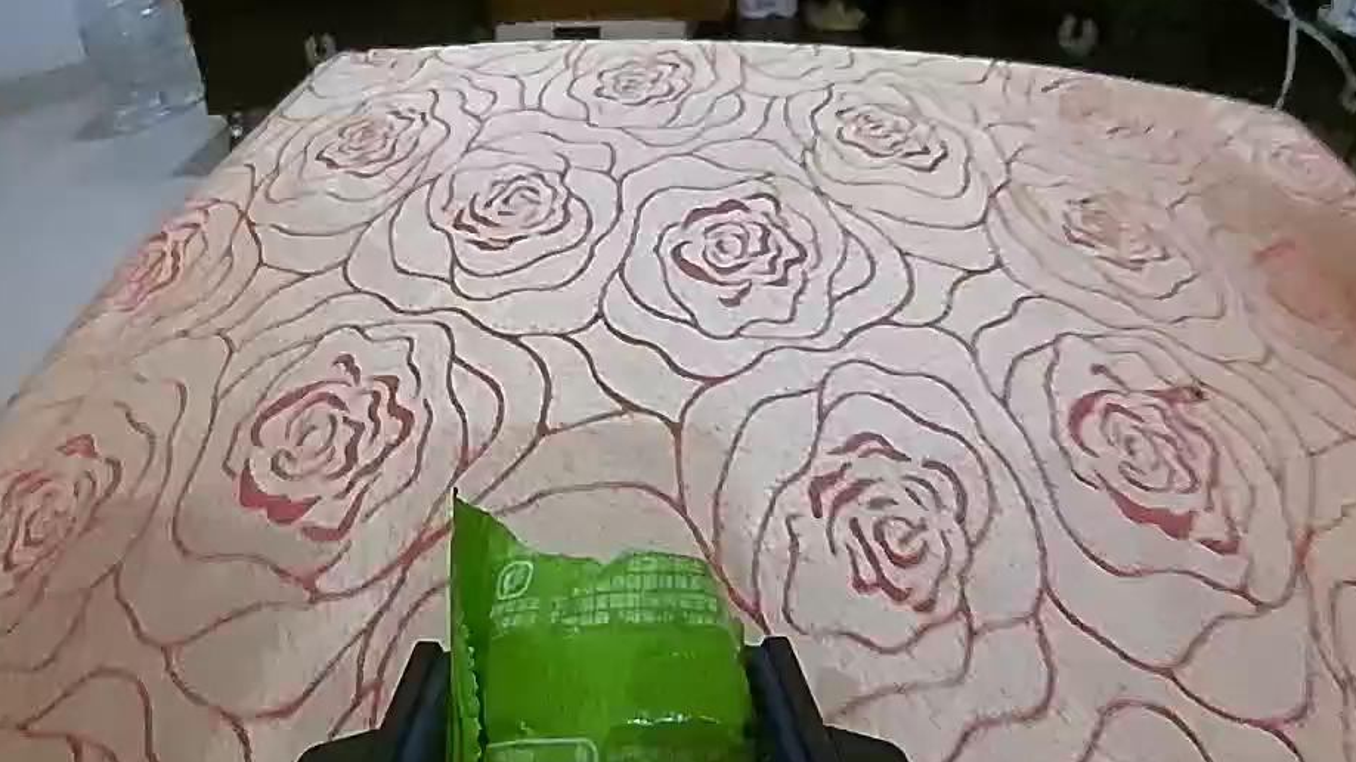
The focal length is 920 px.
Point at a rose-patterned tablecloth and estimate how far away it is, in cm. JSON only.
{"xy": [907, 395], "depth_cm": 27.4}
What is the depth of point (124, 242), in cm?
125.6
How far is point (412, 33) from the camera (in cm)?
126.2
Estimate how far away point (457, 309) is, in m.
0.322
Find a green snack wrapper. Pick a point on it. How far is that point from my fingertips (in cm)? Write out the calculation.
Where the fingertips would meet: at (608, 701), depth ~ 12.9 cm
Green snack wrapper: at (597, 749), depth ~ 10.0 cm
Forward = object depth - fingertip depth = 10.0 - 12.9 = -2.9 cm
Right of the fingertips ~ -0.2 cm
Down from the fingertips ~ -0.2 cm
Straight-line distance = sqrt(forward**2 + right**2 + down**2) = sqrt((-2.9)**2 + (-0.2)**2 + (-0.2)**2) = 2.9 cm
